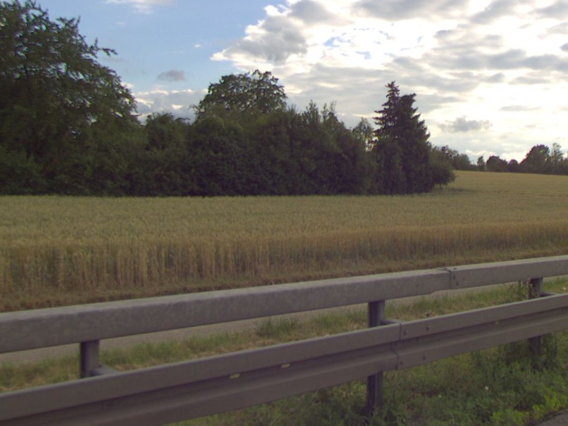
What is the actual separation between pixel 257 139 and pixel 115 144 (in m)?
9.14

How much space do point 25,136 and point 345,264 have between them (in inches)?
991

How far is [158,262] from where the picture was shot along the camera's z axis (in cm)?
1433

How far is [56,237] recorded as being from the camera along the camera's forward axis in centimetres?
1362

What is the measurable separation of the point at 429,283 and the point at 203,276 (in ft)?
17.8

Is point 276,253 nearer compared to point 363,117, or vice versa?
point 276,253

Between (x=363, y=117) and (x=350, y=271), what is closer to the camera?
(x=350, y=271)

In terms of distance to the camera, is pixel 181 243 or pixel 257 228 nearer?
pixel 181 243

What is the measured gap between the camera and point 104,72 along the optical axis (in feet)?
122

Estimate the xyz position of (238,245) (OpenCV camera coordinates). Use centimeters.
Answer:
(-108, 76, 1573)

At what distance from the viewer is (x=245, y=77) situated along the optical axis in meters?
62.7

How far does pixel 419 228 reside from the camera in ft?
62.7

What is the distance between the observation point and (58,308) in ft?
38.8

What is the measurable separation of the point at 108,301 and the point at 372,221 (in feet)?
33.4

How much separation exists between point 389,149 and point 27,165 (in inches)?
1093

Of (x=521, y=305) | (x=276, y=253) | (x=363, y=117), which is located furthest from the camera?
(x=363, y=117)

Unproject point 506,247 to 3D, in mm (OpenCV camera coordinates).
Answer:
(7365, 1095, 20603)

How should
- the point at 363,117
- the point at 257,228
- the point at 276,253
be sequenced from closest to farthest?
1. the point at 276,253
2. the point at 257,228
3. the point at 363,117

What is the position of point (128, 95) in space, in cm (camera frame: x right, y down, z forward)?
(-945, -699, 3985)

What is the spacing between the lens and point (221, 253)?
14.9 meters

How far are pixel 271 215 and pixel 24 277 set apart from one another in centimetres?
1087

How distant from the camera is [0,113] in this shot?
36.4 m

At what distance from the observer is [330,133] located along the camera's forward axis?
44.8m
